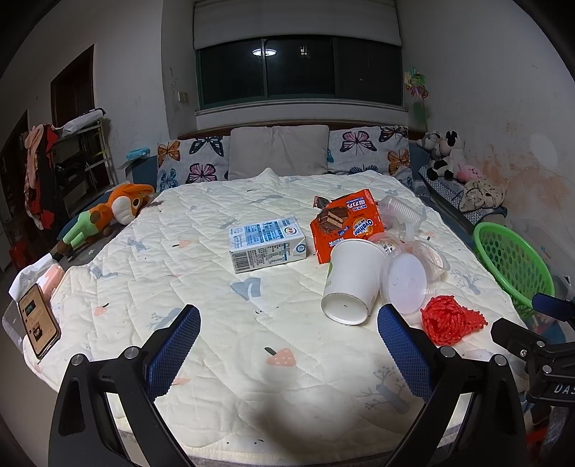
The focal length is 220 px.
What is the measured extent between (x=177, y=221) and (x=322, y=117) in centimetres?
178.4

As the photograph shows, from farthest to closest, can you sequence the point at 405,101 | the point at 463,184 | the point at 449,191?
the point at 405,101 → the point at 449,191 → the point at 463,184

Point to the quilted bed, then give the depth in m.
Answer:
(187, 272), 0.319 m

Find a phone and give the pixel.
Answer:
(37, 323)

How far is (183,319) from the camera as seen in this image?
0.293 feet

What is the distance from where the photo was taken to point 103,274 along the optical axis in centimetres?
31.0

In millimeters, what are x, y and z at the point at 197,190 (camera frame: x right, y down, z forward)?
(-270, -163, 621)

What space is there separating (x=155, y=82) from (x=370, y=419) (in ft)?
6.374

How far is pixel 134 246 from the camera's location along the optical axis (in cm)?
39.1

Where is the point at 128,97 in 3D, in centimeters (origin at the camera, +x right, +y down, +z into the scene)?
(-124.2, -115.3, 110.0)

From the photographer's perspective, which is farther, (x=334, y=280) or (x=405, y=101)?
(x=405, y=101)

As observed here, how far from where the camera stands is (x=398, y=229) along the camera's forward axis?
1.149ft

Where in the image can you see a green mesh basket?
(510,266)

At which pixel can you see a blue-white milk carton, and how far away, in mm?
(267, 242), 300 mm

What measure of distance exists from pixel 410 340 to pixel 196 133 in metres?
1.837

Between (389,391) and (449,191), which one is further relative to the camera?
(449,191)

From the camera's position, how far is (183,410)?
0.483ft

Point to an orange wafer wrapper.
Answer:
(346, 223)

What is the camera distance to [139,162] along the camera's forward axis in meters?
1.298

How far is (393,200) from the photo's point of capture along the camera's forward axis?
341 millimetres

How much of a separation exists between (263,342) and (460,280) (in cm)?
29.4

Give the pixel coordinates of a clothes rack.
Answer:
[54, 168]

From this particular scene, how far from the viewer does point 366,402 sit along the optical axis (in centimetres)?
15.3
